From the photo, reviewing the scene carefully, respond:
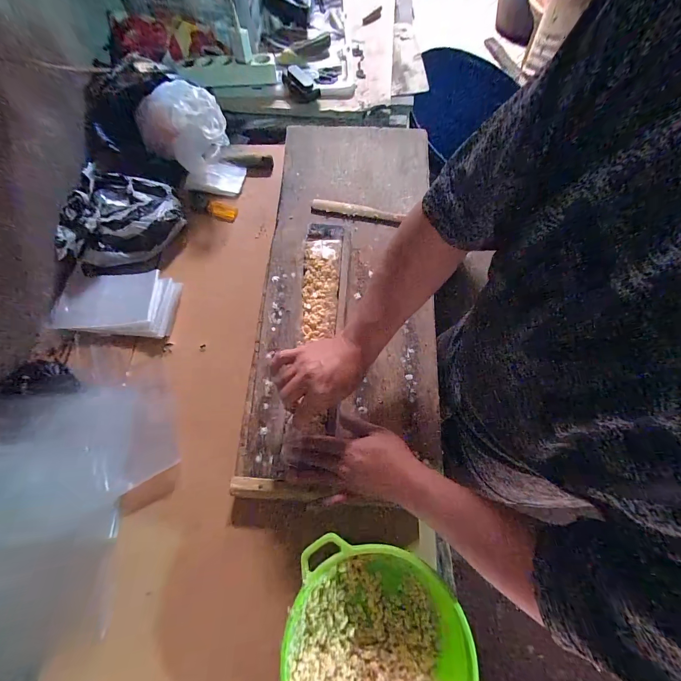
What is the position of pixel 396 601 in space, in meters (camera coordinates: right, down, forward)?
(0.076, 0.355, 0.424)

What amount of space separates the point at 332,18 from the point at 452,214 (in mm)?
944

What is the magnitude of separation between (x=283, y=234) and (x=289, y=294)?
128 millimetres

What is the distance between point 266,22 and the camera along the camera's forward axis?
2.764 ft

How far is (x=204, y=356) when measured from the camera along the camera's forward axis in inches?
22.81

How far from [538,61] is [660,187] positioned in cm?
199.1

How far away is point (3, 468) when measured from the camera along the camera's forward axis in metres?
0.482

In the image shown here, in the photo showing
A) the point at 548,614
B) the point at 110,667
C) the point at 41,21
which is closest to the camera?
the point at 548,614

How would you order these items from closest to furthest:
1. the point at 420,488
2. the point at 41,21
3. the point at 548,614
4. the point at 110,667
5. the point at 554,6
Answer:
the point at 548,614 < the point at 420,488 < the point at 110,667 < the point at 41,21 < the point at 554,6

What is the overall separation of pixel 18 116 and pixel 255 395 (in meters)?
0.623

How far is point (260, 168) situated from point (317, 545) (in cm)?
76.3

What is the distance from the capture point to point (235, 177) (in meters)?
0.707

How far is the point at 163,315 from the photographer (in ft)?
1.902

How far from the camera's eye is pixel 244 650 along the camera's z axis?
45.3 cm

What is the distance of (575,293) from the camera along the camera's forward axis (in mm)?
253

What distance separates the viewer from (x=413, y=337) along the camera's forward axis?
52.7 centimetres

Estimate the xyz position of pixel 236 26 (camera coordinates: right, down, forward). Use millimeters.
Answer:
(-252, -757, 750)

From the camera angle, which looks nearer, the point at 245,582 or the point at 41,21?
the point at 245,582

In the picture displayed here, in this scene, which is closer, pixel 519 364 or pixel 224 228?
pixel 519 364

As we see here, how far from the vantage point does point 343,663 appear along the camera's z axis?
38.2 centimetres

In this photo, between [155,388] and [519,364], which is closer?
[519,364]

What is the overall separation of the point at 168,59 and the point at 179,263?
47.4cm

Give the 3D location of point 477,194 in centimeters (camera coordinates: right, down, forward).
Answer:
(13.7, -14.6, 31.2)
